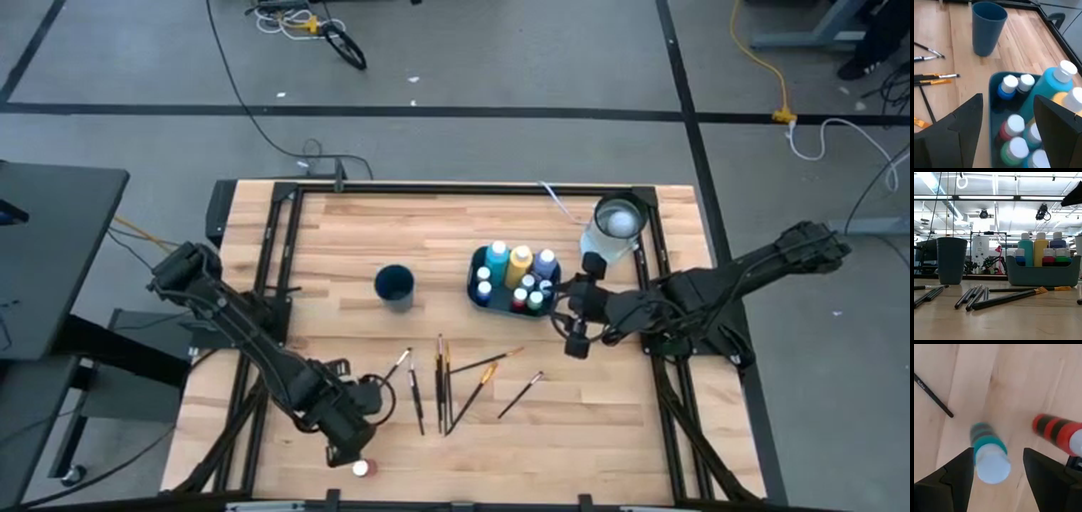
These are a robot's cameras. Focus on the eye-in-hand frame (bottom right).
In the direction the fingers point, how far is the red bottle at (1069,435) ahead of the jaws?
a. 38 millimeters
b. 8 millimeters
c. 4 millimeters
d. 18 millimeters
a. 38 millimeters
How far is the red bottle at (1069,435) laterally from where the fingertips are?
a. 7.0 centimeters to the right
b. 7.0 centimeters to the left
a. 7.0 centimeters to the right
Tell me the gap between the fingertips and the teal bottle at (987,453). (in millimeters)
10 millimeters
